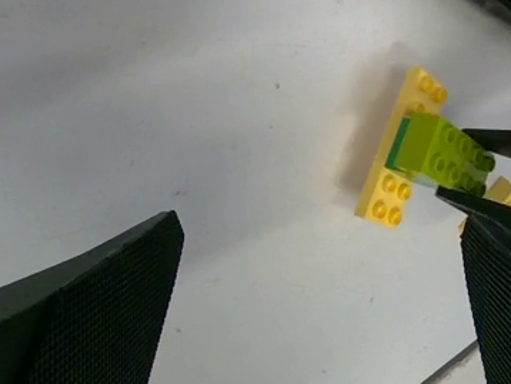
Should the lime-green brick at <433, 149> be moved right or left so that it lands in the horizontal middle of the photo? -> Left.
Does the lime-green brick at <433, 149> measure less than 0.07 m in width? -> Yep.
